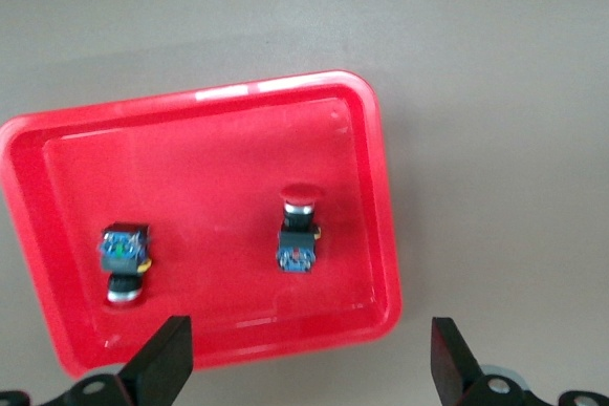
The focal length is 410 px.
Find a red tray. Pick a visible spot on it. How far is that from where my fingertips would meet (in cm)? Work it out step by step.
Where the fingertips would meet: pixel (313, 326), depth ≈ 16.4 cm
Red tray: pixel (196, 165), depth ≈ 38.2 cm
Ahead = object depth - fingertip depth = 38.2 - 16.4 = 21.8 cm
Right of the fingertips ≈ -12.4 cm
Down from the fingertips ≈ -6.9 cm
Straight-line distance = sqrt(ahead^2 + right^2 + down^2) = sqrt(21.8^2 + (-12.4)^2 + (-6.9)^2) = 26.0 cm
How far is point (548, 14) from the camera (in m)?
0.38
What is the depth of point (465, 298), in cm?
43.2
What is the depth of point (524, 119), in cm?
39.8
